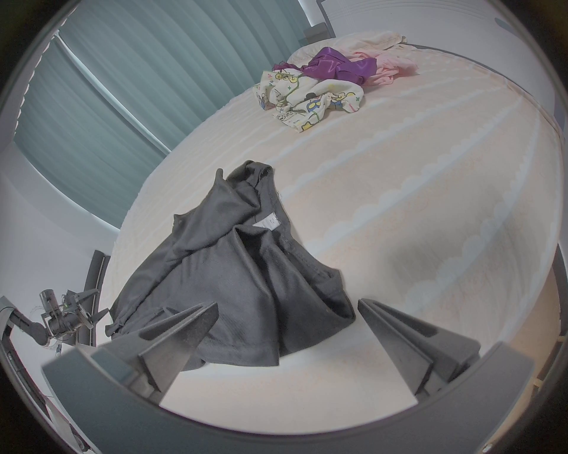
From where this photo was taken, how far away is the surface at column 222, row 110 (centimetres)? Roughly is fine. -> Approximately 76 cm.
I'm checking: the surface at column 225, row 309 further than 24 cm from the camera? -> No
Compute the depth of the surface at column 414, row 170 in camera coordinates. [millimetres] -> Somewhere near 118 mm.
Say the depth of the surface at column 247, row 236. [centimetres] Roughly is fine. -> 15 cm or so.
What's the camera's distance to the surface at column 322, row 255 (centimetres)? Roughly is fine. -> About 13 cm.
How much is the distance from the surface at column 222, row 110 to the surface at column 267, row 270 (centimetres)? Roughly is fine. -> I'd say 104 cm.
